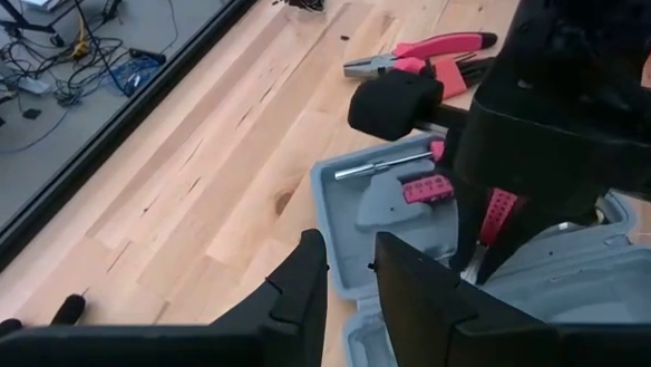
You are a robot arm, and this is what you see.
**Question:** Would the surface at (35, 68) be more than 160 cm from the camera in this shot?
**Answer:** yes

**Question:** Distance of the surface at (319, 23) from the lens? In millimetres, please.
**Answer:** around 479 mm

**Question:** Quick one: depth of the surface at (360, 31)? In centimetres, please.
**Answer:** around 45 cm

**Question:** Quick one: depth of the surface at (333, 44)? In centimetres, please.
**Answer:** around 45 cm

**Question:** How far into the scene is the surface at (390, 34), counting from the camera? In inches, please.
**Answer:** around 17 in

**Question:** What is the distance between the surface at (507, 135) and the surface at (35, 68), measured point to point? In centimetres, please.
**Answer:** around 300 cm

